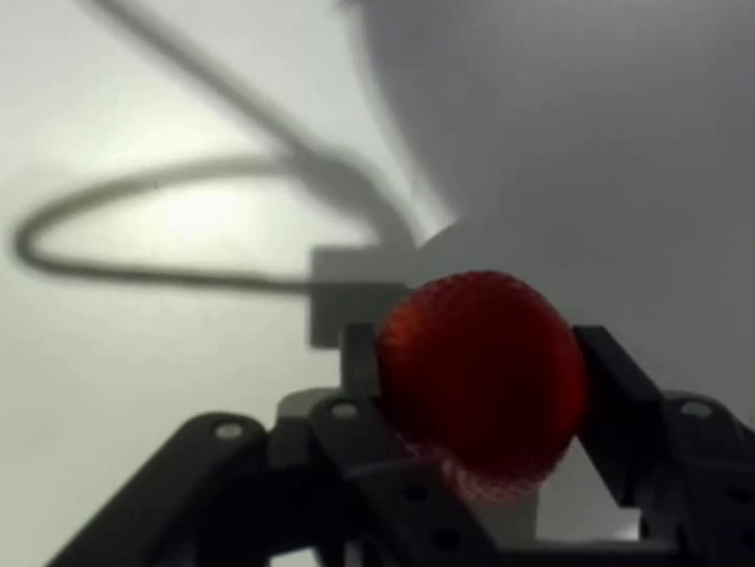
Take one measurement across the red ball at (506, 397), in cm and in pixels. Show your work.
True size ≈ 4.3 cm
Opposite edges: (401, 303), (564, 449)
Size in the image = √((564 - 401)² + (449 - 303)²) = 219 px
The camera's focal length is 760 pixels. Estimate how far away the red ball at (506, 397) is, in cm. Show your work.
Distance = focal length · true size / size in the image = 760 · 4.3 / 219 = 14.9 cm
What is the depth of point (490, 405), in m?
0.14
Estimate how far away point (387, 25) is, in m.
0.19
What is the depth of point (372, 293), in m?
0.21
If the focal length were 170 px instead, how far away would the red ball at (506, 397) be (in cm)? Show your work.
Distance = focal length · true size / size in the image = 170 · 4.3 / 219 = 3.3 cm
